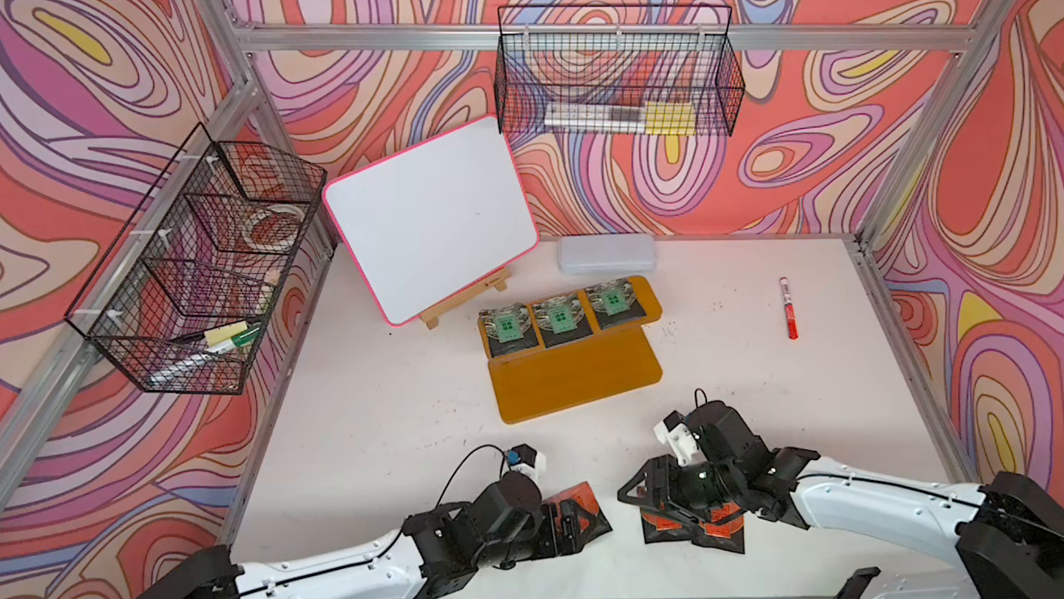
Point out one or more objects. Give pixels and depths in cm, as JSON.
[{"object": "pink framed whiteboard", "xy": [466, 214], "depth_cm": 104.5}, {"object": "white plastic pencil case", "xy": [579, 254], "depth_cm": 120.1}, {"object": "tape roll in basket", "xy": [265, 228], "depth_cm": 88.9}, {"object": "yellow wooden two-tier shelf", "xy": [543, 371], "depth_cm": 101.6}, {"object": "wooden whiteboard easel stand", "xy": [430, 317], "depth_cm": 103.7}, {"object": "yellow sticky notes block", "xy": [667, 113], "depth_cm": 92.2}]
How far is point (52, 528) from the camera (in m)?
0.609
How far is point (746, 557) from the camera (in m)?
0.827
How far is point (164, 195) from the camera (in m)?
0.755
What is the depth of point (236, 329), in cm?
74.1
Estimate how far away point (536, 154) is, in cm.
110.3
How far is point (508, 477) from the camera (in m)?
0.662
